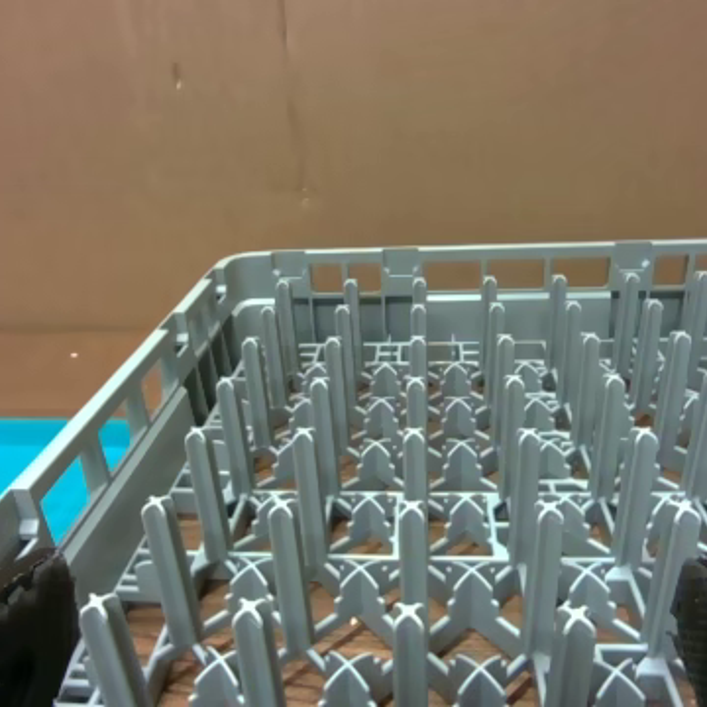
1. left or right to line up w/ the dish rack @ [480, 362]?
right
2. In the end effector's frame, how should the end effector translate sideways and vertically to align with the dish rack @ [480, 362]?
right by 0.083 m / down by 0.154 m
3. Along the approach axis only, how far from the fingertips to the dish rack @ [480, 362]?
0.399 m
